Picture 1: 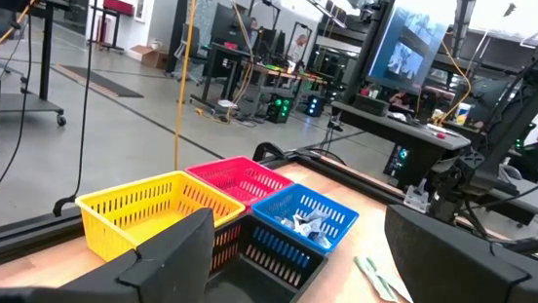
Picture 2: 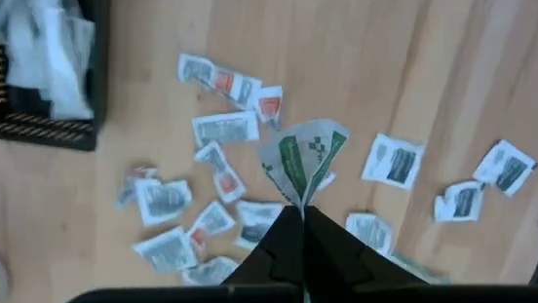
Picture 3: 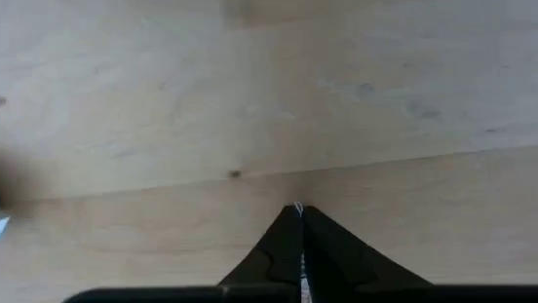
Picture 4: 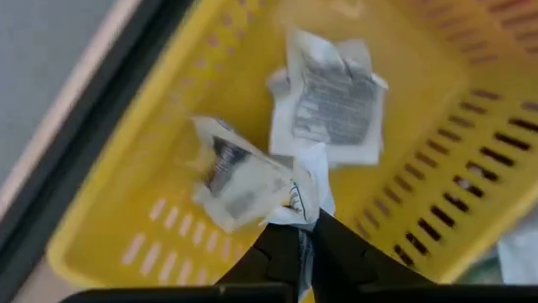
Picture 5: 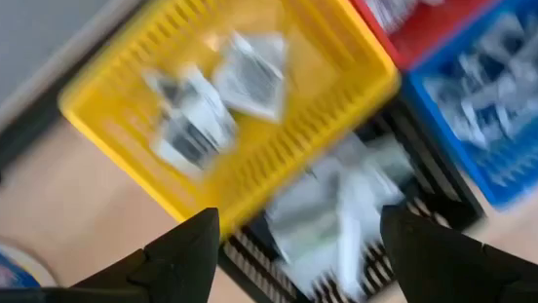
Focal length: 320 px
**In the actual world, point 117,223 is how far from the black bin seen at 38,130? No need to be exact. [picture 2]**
0.12 m.

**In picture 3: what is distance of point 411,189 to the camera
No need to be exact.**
0.10 m.

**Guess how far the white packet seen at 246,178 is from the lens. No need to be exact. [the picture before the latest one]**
0.13 m.

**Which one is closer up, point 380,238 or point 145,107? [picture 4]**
Point 145,107.

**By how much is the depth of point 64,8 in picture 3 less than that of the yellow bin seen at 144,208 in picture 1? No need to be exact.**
0.28 m.

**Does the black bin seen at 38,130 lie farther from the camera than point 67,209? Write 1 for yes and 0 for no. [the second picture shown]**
0

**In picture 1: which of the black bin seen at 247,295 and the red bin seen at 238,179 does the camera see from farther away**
The red bin.

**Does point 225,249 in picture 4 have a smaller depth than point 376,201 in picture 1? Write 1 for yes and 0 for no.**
1

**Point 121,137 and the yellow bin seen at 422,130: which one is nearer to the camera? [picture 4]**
Point 121,137.

